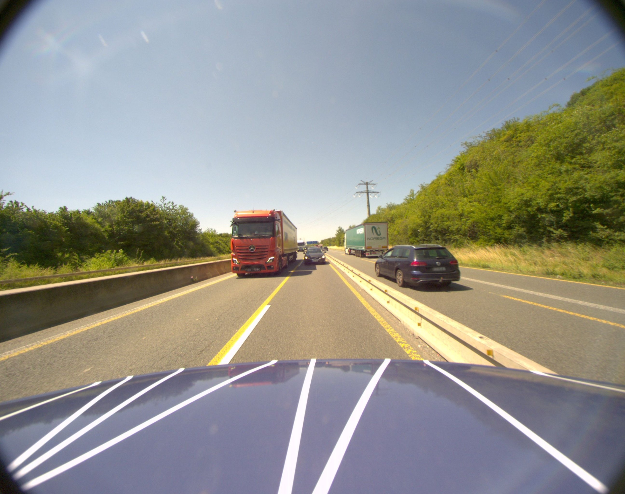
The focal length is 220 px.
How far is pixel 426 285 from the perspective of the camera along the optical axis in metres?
5.75

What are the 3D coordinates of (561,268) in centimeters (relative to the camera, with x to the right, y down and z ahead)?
(1104, 84, 978)

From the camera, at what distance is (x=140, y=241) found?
37.8 m

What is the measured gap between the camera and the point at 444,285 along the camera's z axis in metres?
5.04

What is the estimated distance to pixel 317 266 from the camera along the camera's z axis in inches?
693

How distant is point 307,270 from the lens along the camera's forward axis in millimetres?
15444

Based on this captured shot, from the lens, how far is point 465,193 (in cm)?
1986

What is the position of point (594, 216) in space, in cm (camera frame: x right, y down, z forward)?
(1239, -146, 971)

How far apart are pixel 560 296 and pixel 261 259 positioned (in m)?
11.1

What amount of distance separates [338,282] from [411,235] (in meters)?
22.9

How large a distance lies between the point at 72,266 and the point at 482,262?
37.3m

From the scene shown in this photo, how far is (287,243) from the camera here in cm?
1676

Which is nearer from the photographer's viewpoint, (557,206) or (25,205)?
(557,206)

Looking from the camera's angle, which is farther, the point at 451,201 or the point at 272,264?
the point at 451,201

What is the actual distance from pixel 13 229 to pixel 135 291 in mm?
29412

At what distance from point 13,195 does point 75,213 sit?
605 centimetres

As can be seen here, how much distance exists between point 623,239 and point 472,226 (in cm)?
883

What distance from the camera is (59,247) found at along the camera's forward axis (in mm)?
25308

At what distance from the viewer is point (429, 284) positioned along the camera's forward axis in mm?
5643

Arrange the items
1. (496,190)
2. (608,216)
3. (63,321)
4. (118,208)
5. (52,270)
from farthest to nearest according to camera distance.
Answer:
(118,208) → (52,270) → (496,190) → (608,216) → (63,321)

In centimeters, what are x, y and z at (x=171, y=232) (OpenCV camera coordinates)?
(-3163, -381, 4891)

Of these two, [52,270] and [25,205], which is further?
[25,205]

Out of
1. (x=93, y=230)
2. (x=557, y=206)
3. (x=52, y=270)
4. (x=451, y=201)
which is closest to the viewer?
(x=557, y=206)
